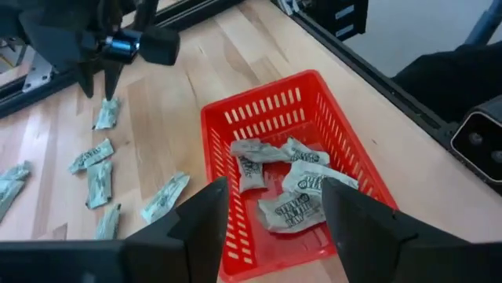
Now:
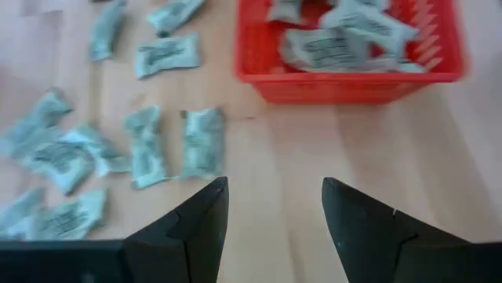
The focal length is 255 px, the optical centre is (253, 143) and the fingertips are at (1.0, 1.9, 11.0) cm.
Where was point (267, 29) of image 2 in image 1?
[242, 201]
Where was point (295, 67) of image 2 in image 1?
[273, 231]
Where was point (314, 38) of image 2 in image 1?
[280, 203]
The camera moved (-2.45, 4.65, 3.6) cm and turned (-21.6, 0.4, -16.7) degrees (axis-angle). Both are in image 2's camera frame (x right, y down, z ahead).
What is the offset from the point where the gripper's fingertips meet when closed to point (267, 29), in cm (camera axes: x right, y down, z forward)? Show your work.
In image 1: (242, 201)
Lens distortion: small
With the camera's turn undone = (242, 201) rotated by (21.6, -0.4, 16.7) degrees = (238, 99)
Disparity in y = 99 - 29 = 70 px
Pixels from centre = 99 - 143 = -44 px
Depth = (focal length · move down - pixels from centre · move ahead) / disparity = (255 · 4.65 - (-44) · 3.6) / 70 = (1185.75 - (-158.4)) / 70 = 1344.15 / 70 = 19.2 cm
Right of the camera = (x - centre x) · depth / focal length = (267 - 253) · 19.2 / 255 = 1.1 cm
Down from the camera = (y - centre y) · depth / focal length = (29 - 143) · 19.2 / 255 = -8.6 cm
Offset = (right, down, depth) - fingertips = (1.1, -8.6, 19.2) - (1.0, 1.9, 11.0) = (0.1, -10.5, 8.2) cm
Between the fingers? no
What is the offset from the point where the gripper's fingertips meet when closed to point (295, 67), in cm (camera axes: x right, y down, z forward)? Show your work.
In image 1: (273, 231)
Lens distortion: small
With the camera's turn undone = (273, 231) rotated by (21.6, -0.4, 16.7) degrees = (259, 135)
Disparity in y = 135 - 67 = 68 px
Pixels from centre = 135 - 143 = -8 px
Depth = (focal length · move down - pixels from centre · move ahead) / disparity = (255 · 4.65 - (-8) · 3.6) / 68 = (1185.75 - (-28.8)) / 68 = 1214.55 / 68 = 17.9 cm
Right of the camera = (x - centre x) · depth / focal length = (295 - 253) · 17.9 / 255 = 2.9 cm
Down from the camera = (y - centre y) · depth / focal length = (67 - 143) · 17.9 / 255 = -5.3 cm
Offset = (right, down, depth) - fingertips = (2.9, -5.3, 17.9) - (1.0, 1.9, 11.0) = (1.9, -7.2, 6.9) cm
Between the fingers? no
